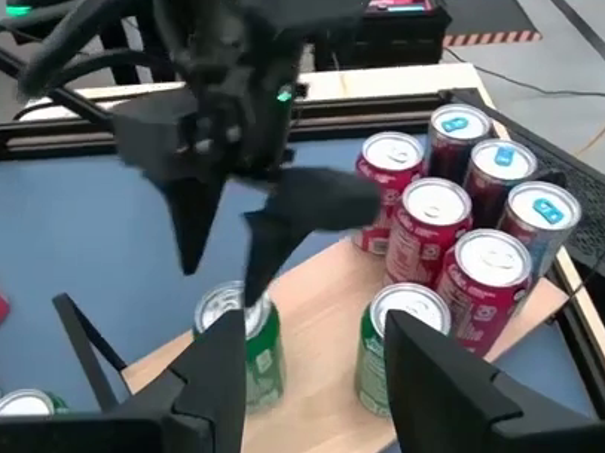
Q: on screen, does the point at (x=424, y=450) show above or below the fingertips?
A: Below.
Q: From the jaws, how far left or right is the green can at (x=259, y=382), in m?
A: left 0.023
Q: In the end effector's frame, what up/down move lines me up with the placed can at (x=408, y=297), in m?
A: down 0.097
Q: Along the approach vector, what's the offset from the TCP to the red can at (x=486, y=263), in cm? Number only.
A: 23.8
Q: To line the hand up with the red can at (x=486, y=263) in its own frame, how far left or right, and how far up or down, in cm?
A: right 14.9, then down 8.0
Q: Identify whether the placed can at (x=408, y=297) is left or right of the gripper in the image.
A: right
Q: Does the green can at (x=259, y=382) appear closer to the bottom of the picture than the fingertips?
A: Yes.
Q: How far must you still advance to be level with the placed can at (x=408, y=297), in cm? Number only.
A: 21.5
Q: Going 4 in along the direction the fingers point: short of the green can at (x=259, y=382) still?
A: Yes.
